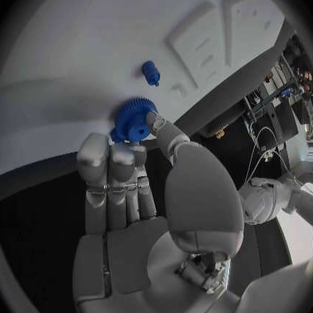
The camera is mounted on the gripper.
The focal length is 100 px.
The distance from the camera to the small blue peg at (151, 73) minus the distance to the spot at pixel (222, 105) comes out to -26.8 centimeters.
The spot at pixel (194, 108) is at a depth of 24.8 centimeters.
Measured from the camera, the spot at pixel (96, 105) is 8.8 centimeters away.
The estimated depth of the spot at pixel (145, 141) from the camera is 27.7 centimeters.
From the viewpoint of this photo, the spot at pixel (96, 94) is 7.8 centimeters away.
